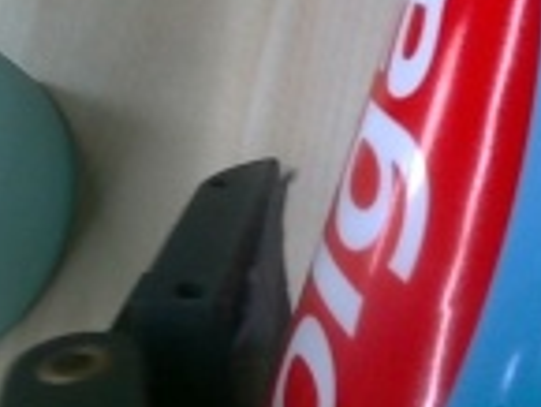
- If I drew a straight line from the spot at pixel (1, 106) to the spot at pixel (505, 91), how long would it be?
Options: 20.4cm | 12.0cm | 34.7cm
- 12.0cm
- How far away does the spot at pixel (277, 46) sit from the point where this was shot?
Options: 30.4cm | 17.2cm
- 17.2cm
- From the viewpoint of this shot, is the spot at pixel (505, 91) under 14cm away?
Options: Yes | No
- Yes
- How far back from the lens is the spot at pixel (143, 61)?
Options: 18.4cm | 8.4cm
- 18.4cm
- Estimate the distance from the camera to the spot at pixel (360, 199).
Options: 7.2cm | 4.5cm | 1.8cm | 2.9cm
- 7.2cm
